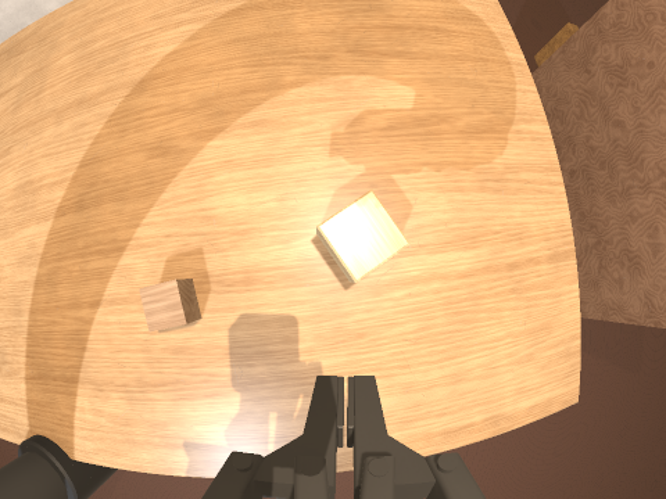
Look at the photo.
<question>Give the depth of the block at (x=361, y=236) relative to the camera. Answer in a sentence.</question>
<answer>The distance between the lens and the block at (x=361, y=236) is 19.3 cm.</answer>
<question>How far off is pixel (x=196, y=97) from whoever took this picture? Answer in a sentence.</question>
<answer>From the lens, pixel (x=196, y=97) is about 23.6 cm away.</answer>
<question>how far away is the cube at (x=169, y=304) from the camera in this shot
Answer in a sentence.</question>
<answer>The distance between the lens and the cube at (x=169, y=304) is 19.4 cm.</answer>
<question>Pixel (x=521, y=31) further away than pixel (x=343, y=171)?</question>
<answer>yes</answer>
